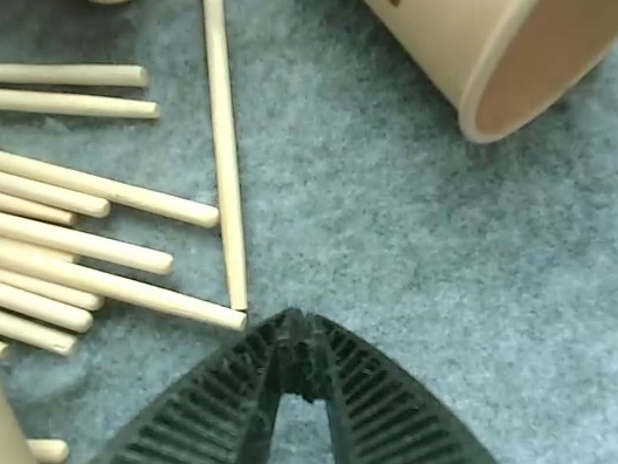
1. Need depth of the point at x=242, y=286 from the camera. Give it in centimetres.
14.0 centimetres from the camera.
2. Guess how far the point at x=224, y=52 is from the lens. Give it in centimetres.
15.3 centimetres, roughly.
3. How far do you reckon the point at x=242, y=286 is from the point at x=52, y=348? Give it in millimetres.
Approximately 53 millimetres.
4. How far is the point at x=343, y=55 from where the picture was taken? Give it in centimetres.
That's 15.0 centimetres.
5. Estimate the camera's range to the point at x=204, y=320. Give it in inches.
Its depth is about 5.5 inches.
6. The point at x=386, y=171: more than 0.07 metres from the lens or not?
yes
